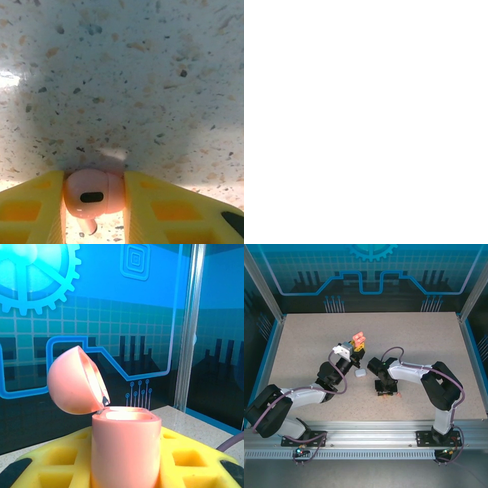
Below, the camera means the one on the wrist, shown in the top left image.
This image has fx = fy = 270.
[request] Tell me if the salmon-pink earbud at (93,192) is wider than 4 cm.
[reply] No
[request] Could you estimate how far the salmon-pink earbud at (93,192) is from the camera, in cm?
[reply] It's 8.4 cm away.
